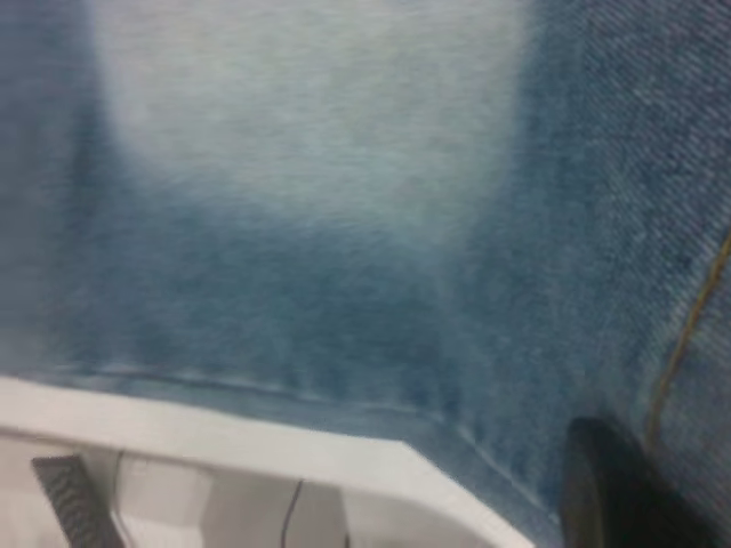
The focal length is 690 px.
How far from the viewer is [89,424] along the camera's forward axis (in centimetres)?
35.1

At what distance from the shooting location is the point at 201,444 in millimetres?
310

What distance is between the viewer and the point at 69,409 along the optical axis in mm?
356

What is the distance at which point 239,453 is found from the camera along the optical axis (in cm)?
29.9

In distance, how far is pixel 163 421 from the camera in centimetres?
31.8

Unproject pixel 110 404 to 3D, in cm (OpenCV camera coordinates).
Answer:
(-11.9, 6.0, 33.6)

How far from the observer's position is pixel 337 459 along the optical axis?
0.881ft

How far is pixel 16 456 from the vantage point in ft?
1.317

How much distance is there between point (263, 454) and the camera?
29.1cm

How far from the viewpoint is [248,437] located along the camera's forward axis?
0.292m
